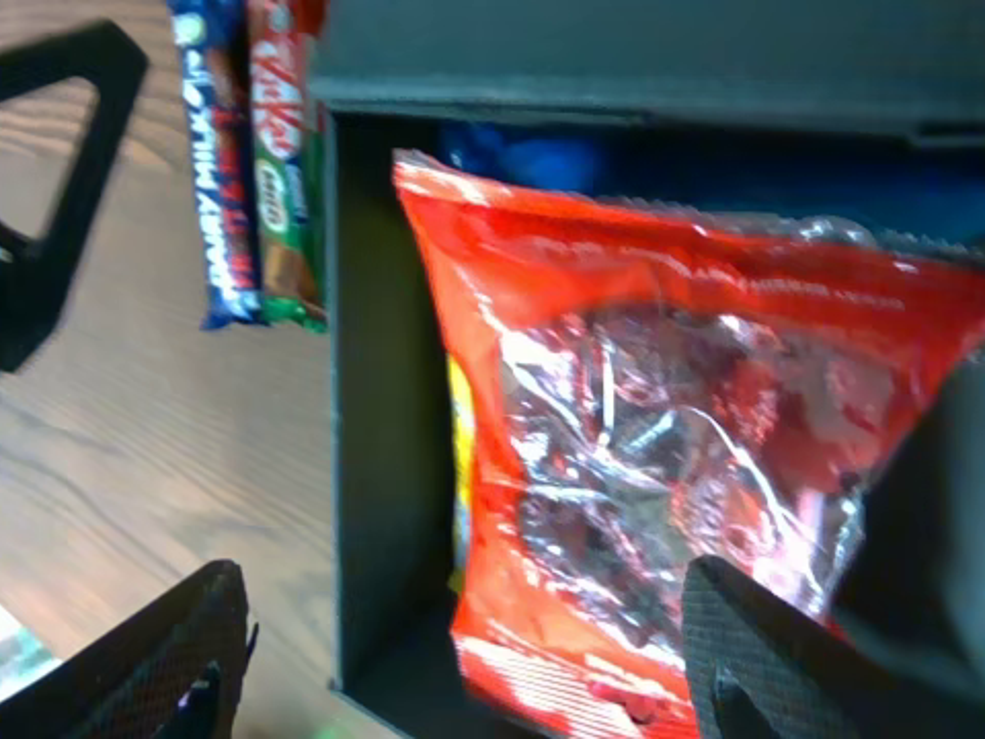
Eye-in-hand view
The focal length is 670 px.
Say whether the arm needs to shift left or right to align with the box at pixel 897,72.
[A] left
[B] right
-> B
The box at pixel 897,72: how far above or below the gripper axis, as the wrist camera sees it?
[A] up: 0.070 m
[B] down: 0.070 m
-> A
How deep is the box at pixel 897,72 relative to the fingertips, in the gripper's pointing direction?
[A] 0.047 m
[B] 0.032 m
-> B
